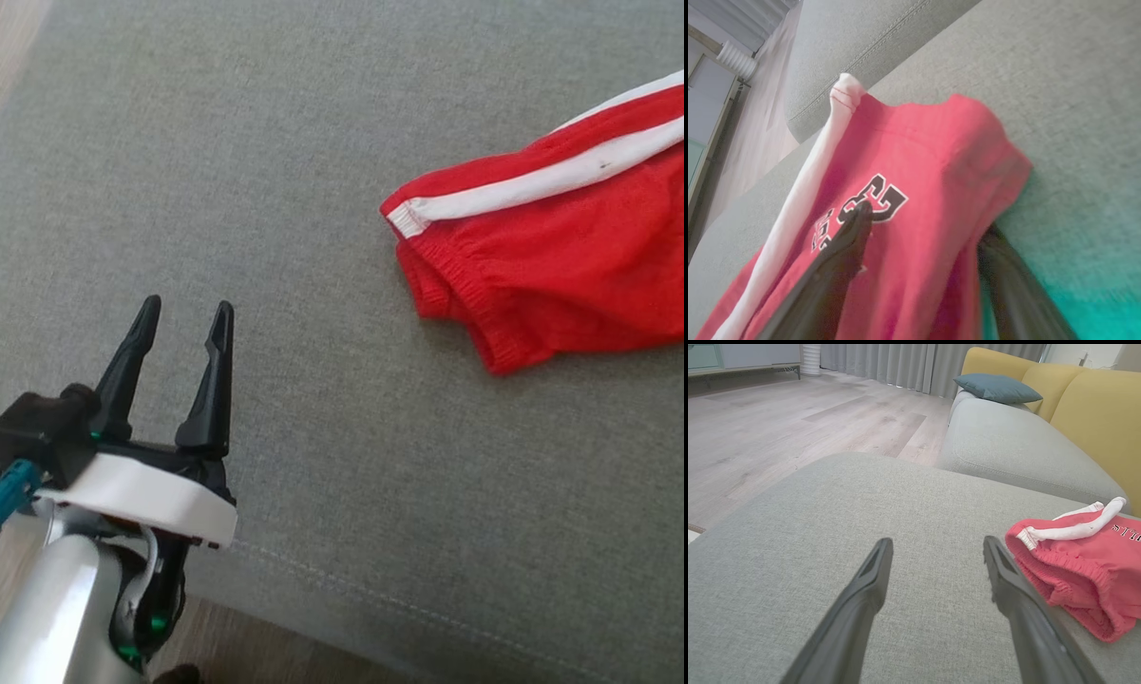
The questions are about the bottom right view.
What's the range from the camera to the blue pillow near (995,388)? roughly 1.486 m
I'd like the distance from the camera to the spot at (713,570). roughly 0.213 m
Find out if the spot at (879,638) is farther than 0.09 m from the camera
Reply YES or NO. YES
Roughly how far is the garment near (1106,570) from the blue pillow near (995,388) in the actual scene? roughly 1.617 m
